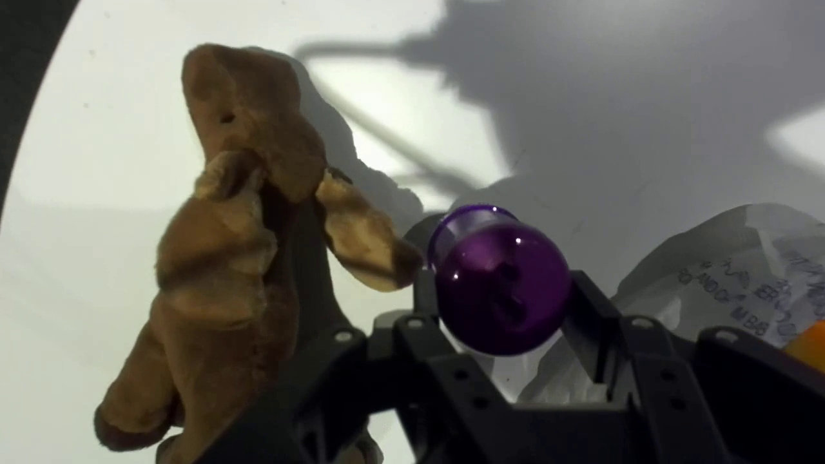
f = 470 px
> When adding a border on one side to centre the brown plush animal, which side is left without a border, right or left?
Right.
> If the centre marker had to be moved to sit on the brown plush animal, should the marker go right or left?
Left.
